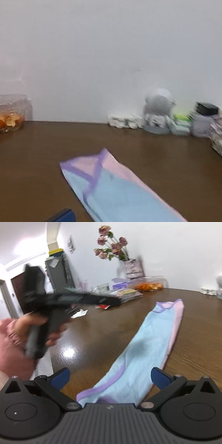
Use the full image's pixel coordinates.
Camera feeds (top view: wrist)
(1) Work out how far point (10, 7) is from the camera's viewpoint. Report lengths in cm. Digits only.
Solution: 70.9
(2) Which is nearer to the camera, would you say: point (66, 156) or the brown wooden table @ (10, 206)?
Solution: brown wooden table @ (10, 206)
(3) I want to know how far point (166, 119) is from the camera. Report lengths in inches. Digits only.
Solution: 27.5
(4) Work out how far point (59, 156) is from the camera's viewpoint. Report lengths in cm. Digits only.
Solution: 50.5
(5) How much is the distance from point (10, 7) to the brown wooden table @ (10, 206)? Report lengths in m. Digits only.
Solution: 0.666
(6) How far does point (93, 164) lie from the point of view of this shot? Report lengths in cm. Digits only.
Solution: 46.5
